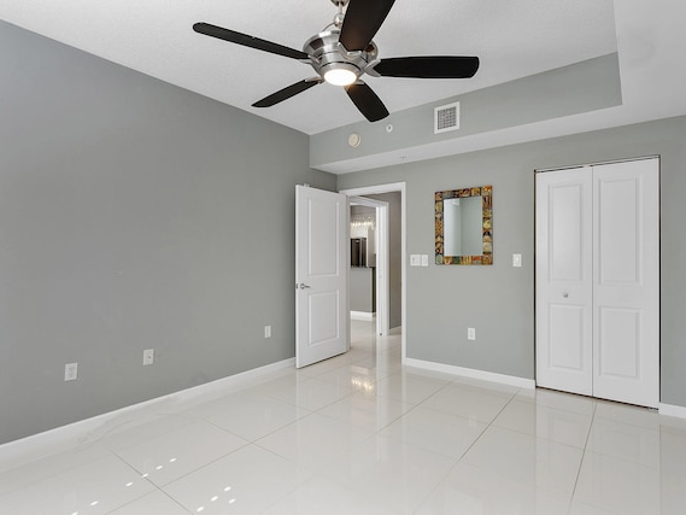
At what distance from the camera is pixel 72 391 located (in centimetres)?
262

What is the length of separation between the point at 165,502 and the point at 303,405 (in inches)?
51.2

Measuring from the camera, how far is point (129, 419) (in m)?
2.80

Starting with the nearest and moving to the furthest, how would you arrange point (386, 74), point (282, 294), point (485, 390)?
1. point (386, 74)
2. point (485, 390)
3. point (282, 294)

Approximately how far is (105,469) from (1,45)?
2.61 m

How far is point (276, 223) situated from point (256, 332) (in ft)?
3.77

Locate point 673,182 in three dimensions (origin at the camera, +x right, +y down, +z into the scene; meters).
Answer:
(2.45, -0.55, 2.73)

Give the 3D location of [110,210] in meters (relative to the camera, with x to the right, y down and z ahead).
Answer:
(-1.69, -0.34, 2.80)

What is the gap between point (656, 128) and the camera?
110 inches

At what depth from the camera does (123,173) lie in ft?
9.45

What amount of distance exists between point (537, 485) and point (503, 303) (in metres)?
1.83

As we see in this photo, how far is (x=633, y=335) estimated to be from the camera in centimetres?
290

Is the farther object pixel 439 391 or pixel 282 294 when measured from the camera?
pixel 282 294

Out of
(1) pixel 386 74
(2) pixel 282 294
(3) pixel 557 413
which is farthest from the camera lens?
(2) pixel 282 294

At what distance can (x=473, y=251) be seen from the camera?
12.2 feet

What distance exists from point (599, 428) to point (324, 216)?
3142mm

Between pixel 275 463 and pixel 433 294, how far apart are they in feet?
7.79

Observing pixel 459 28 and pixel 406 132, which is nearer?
pixel 459 28

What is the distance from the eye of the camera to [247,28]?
242cm

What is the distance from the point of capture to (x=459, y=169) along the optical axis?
12.4ft

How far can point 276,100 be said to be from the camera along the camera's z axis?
2.44m

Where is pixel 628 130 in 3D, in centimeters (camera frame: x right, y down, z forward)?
(225, -100, 291)

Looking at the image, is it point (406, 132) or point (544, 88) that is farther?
point (406, 132)
